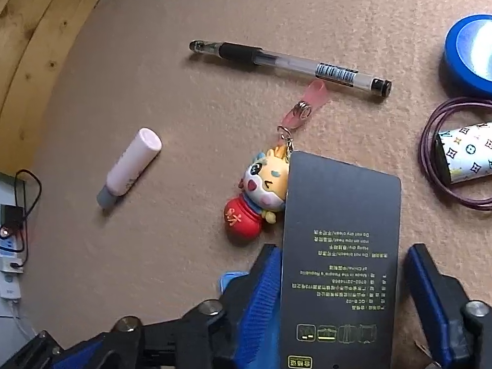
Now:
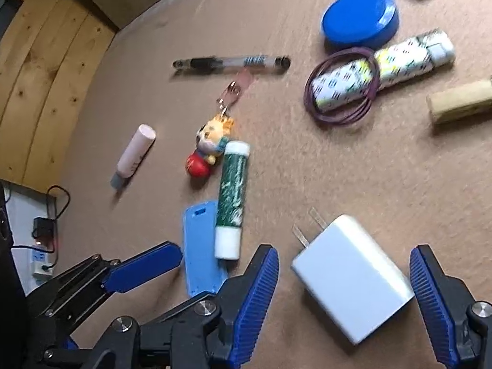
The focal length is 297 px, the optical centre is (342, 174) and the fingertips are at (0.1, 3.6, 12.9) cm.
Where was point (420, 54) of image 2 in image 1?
out of view
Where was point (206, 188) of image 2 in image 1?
[255, 249]
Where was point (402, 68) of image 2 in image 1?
out of view
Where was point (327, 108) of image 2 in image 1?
[459, 179]
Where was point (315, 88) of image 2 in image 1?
[446, 149]
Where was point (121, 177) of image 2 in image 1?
[111, 194]
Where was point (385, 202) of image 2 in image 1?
out of view
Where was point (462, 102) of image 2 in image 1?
out of view
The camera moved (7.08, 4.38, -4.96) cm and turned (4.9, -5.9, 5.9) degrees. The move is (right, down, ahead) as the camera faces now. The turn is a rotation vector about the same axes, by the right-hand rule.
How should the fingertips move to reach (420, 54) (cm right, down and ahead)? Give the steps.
Same point in image 1: out of view, so can't triangulate
Depth ≈ 14.5 cm
Right of the camera ≈ 4.1 cm
Down from the camera ≈ -6.4 cm
Offset = (right, down, depth) - fingertips = (4.1, -6.4, 14.5) - (0.1, 3.6, 12.9) = (4.0, -10.0, 1.6) cm
Between the fingers? no
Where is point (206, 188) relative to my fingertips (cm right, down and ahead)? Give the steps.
Same point in image 1: (255, 249)
Lens distortion: large, but it mostly cancels out here
With the camera's turn undone = (255, 249) rotated by (-4.9, 5.9, -5.9) degrees = (295, 282)
Disparity in y = 282 - 188 = 94 px
Pixels from centre = 282 - 174 = 108 px
Depth = (focal length * move down - pixels from centre * move ahead) / disparity = (297 * 4.38 - 108 * (-4.96)) / 94 = (1300.86 - (-535.68)) / 94 = 1836.54 / 94 = 19.5 cm
Right of the camera ≈ -9.7 cm
Down from the camera ≈ 1.0 cm
Offset = (right, down, depth) - fingertips = (-9.7, 1.0, 19.5) - (0.1, 3.6, 12.9) = (-9.8, -2.6, 6.6) cm
Between the fingers? no
